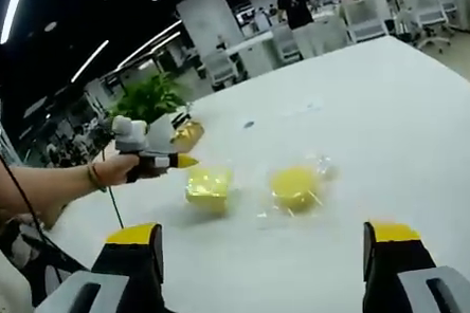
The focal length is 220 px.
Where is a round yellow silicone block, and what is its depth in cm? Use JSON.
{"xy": [294, 184], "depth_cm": 38.0}
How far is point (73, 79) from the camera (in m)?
4.103
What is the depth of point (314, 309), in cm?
21.0
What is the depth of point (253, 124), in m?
0.761
